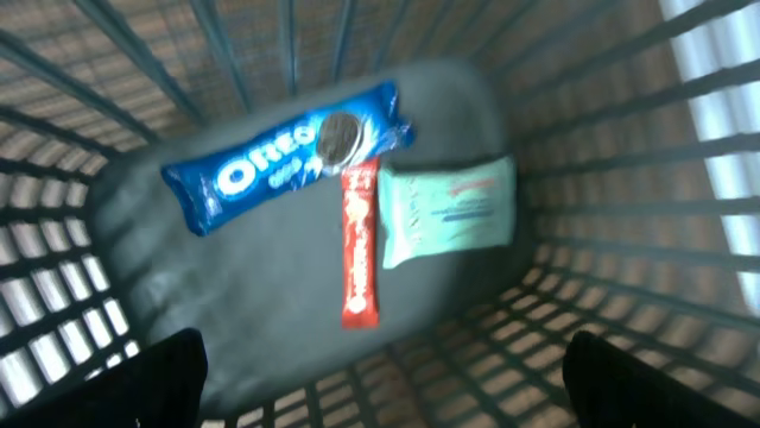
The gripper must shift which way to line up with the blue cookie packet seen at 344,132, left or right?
Hmm, left.
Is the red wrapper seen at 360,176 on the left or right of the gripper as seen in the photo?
Left, I think.
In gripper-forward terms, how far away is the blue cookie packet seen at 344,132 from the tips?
That'd be 243 mm.
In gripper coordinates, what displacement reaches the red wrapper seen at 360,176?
The gripper should go 19 mm to the left, 46 mm down and 246 mm forward.
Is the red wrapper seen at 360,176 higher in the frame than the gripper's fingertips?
Yes.
